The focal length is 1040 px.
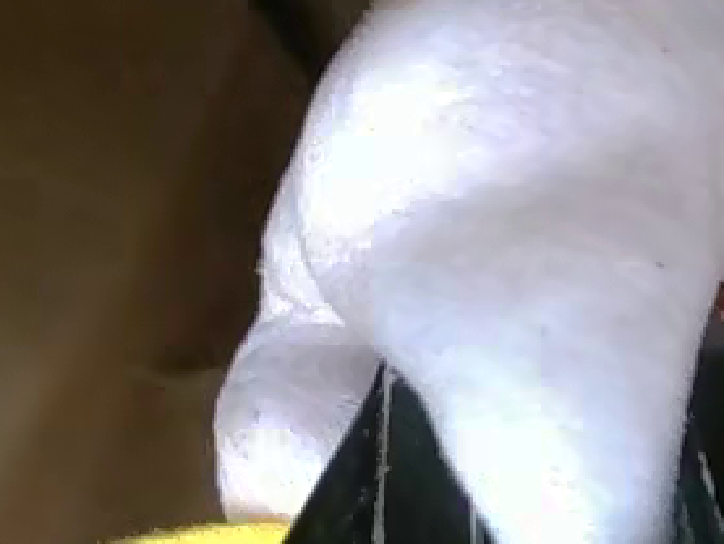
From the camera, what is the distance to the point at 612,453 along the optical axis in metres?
0.065

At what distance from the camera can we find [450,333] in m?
0.069

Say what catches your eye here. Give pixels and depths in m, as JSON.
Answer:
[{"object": "chicken", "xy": [563, 197], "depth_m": 0.070}]

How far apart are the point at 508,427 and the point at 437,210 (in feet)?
0.053

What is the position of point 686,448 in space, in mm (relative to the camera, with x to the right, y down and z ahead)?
(22, 12, 69)

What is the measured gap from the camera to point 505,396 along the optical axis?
2.60 inches

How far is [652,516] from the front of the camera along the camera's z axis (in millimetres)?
66

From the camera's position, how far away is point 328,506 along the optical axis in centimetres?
7.0

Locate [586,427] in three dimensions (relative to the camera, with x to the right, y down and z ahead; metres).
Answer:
(0.014, 0.010, 0.065)

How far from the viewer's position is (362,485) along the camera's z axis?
0.070 meters

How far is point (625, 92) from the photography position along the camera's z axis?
0.074m

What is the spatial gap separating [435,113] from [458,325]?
0.054ft

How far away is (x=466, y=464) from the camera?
0.067 meters

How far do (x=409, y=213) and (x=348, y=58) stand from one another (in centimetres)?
1.8

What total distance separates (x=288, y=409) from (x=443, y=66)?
0.039 meters
